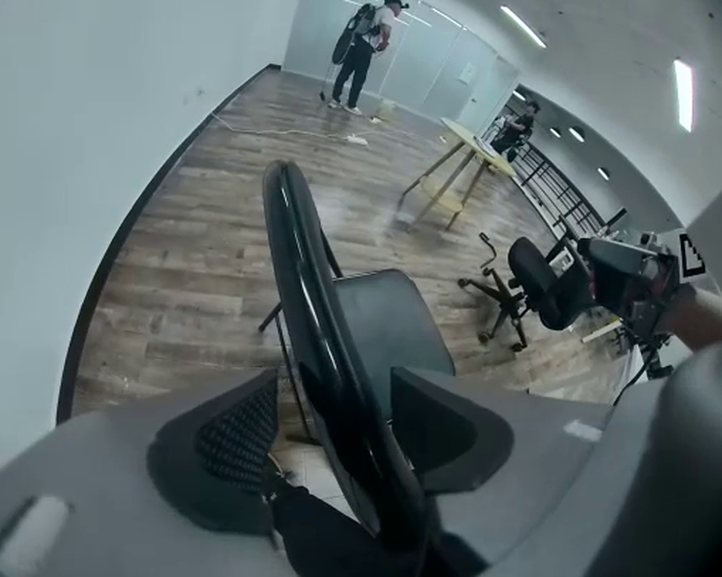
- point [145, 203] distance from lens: 2.5 ft
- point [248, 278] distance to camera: 2.8 ft
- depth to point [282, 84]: 7.6 ft
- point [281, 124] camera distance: 5.3 ft
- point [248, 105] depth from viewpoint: 5.3 ft
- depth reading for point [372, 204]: 4.8 ft
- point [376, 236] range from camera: 4.4 ft
